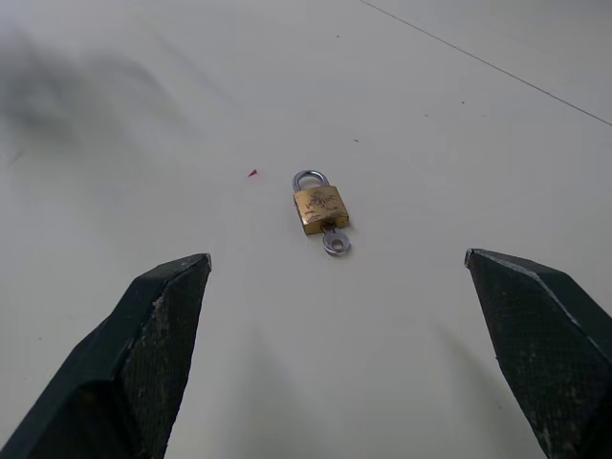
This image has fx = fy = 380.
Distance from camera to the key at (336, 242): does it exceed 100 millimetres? Yep
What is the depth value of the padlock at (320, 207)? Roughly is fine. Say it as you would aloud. One hundred ninety-two millimetres
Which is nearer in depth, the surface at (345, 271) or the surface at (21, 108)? The surface at (345, 271)
